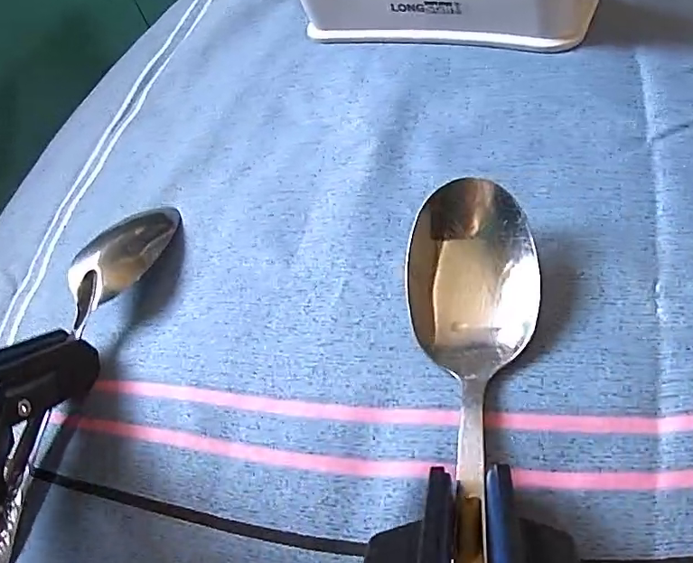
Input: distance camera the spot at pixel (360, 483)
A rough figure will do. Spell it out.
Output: Thirteen centimetres.
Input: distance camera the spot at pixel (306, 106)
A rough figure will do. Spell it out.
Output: Twenty-three centimetres.
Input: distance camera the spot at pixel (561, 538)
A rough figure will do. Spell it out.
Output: Nine centimetres.
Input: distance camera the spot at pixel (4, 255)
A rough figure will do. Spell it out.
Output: Twenty-six centimetres.
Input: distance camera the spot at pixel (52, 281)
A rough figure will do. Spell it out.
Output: Twenty-two centimetres.
